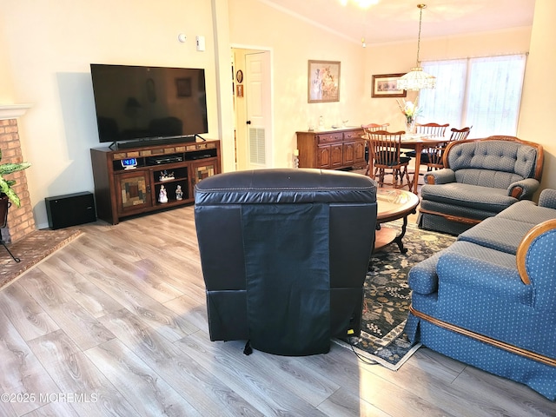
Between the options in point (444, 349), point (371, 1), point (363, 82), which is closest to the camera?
point (444, 349)

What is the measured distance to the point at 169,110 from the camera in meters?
5.21

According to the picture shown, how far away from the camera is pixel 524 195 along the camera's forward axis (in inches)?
153

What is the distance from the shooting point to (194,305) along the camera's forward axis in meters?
2.87

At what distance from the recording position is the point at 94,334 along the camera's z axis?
2510 millimetres

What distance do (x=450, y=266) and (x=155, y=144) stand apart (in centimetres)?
399

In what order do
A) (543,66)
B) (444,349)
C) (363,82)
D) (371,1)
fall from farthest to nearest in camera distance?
1. (363,82)
2. (371,1)
3. (543,66)
4. (444,349)

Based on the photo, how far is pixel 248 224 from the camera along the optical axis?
6.37 ft

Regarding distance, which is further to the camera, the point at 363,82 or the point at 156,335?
the point at 363,82

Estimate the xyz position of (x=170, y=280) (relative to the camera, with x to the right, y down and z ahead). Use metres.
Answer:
(-0.87, 0.58, 3.27)

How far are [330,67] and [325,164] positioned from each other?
197 centimetres

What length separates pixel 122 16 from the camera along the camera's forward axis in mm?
4840

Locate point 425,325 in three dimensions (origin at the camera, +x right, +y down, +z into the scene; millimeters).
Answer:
(837, 664, 2283)

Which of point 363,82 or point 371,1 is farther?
point 363,82

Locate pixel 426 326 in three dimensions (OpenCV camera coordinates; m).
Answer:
(0.84, 0.67, 2.28)

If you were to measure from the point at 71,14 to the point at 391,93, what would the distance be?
19.7 feet

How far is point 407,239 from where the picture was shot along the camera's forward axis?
4.13 m

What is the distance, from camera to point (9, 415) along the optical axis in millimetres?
1860

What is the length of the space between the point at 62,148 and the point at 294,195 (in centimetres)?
381

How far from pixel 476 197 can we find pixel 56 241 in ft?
14.0

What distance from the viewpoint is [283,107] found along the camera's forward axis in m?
7.14

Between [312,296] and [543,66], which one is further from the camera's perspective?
[543,66]

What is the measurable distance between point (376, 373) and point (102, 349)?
1568 mm
